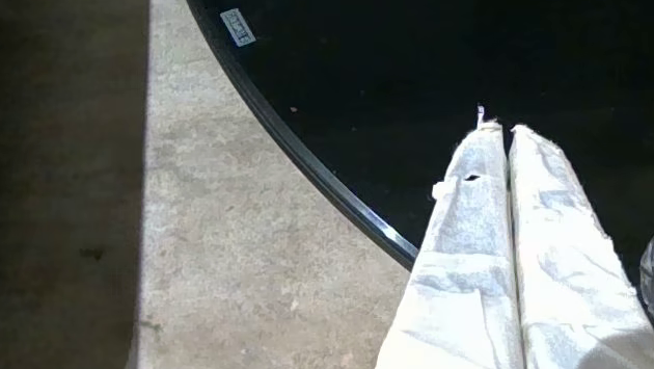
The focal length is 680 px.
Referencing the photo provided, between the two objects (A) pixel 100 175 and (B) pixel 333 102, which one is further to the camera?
(A) pixel 100 175

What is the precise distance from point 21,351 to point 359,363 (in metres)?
0.341

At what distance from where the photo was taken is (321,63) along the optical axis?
0.355 m

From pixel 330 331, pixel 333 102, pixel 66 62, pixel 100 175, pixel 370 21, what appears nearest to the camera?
pixel 333 102

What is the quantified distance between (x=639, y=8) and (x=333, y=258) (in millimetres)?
469

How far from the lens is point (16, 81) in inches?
35.38

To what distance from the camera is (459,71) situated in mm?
352

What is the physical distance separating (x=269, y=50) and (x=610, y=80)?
0.603 ft

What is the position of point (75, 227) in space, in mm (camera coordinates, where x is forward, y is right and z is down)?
(801, -274, 48)

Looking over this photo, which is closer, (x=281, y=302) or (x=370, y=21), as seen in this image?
(x=370, y=21)

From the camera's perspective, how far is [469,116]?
338 mm

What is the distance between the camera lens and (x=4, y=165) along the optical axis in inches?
33.18

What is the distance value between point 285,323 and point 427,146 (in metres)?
0.446

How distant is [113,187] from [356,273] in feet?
0.977

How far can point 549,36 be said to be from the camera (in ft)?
1.189

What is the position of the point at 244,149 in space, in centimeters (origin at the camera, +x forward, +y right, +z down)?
(83.6, -9.6, -4.2)

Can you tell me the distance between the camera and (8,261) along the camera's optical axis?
78.5 cm

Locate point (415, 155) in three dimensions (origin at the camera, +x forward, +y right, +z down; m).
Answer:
(0.326, 0.044, -0.014)

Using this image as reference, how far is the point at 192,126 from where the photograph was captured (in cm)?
85.5

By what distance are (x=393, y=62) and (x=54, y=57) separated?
0.679 meters

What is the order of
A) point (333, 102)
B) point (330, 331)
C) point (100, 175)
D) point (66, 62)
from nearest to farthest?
1. point (333, 102)
2. point (330, 331)
3. point (100, 175)
4. point (66, 62)

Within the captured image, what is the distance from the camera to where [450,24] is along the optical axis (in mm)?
367
